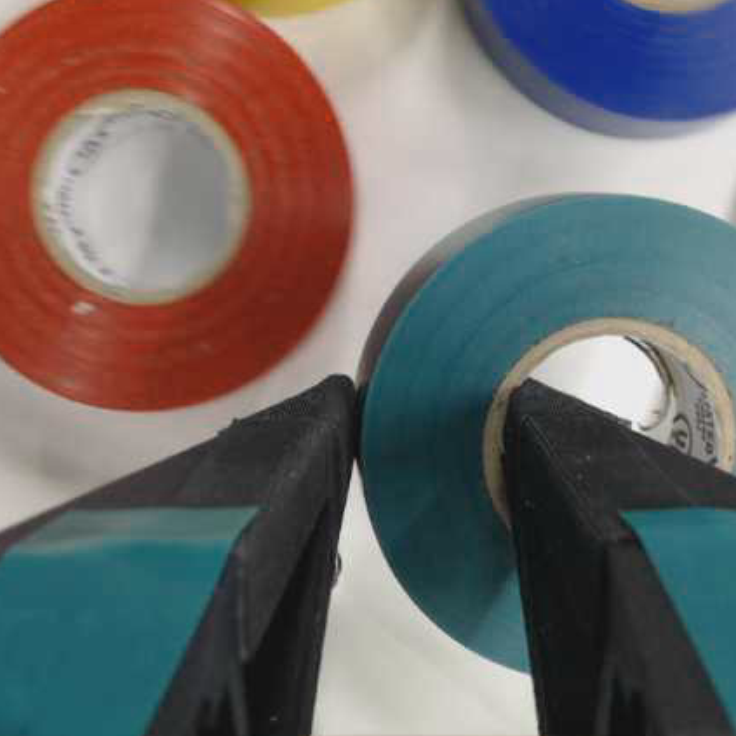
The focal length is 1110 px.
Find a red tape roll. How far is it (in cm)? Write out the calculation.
Location: (174, 40)
Edge pixels: (45, 6), (235, 386)
Apparent size = √((235 - 45)² + (386 - 6)²) = 425 px
True size ≈ 7.1 cm
Distance = focal length · true size / apparent size = 1110 · 7.1 / 425 = 18.5 cm
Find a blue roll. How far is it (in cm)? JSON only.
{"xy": [620, 60], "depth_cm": 19.2}
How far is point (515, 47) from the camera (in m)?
0.192
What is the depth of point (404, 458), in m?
0.135
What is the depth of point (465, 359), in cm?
13.4
